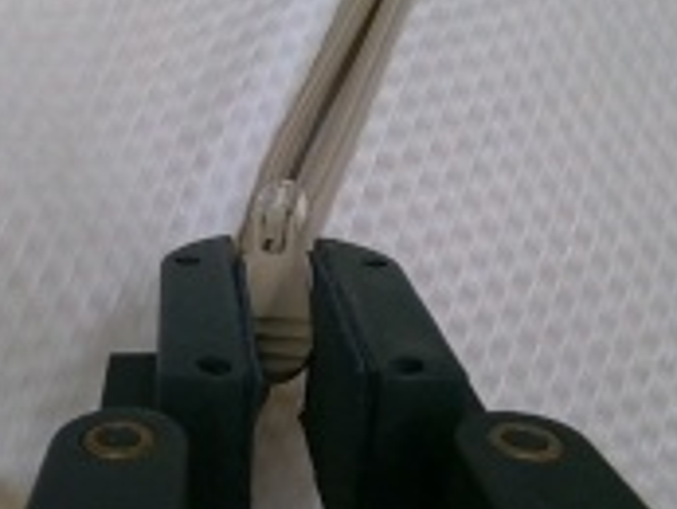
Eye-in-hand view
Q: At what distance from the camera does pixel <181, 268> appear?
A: 3.7 inches
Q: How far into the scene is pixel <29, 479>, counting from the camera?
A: 4.3 inches
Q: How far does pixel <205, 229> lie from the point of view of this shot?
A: 5.0 inches
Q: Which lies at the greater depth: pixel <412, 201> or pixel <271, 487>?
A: pixel <412, 201>
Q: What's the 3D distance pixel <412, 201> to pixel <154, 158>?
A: 1.6 inches
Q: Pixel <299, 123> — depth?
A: 5.3 inches
